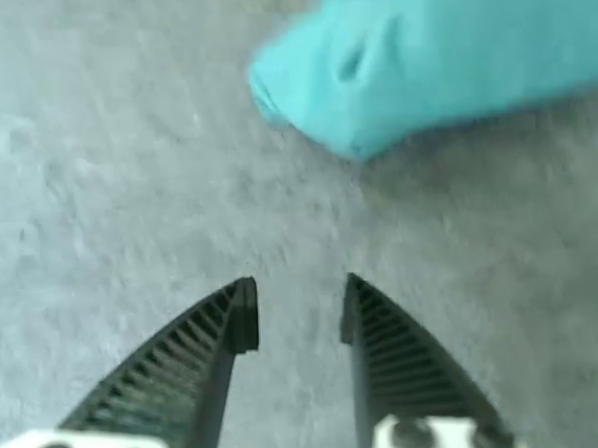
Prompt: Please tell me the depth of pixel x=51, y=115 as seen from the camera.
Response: 10.2 inches.

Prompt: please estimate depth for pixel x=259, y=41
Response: 9.9 inches.

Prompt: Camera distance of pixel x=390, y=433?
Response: 3.0 inches.

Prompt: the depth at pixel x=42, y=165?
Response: 10.3 inches.

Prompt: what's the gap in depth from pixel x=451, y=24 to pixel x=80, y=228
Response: 2.3 inches.

